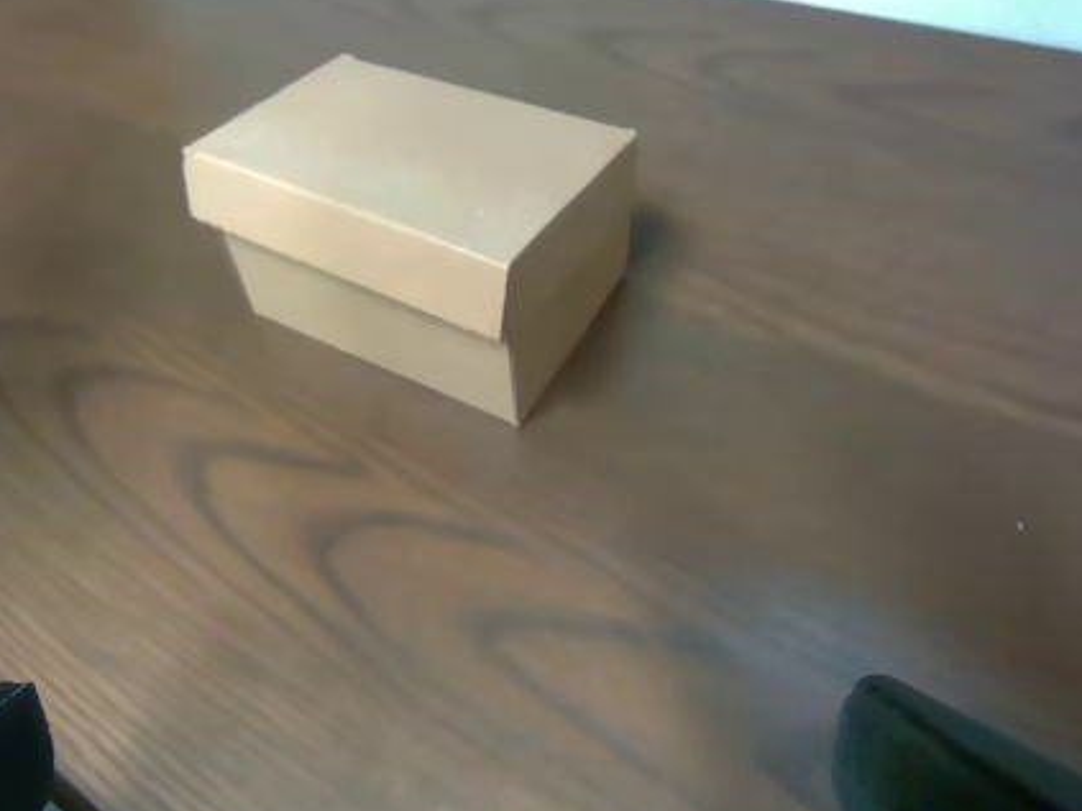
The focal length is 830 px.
(1) What's the span of the box along its longest direction?
Solution: around 24 cm
(2) Tell me how far into the scene the box sits, measured from the camera.
Solution: around 39 cm
(3) Grasp planning: width of the box?
Solution: around 16 cm
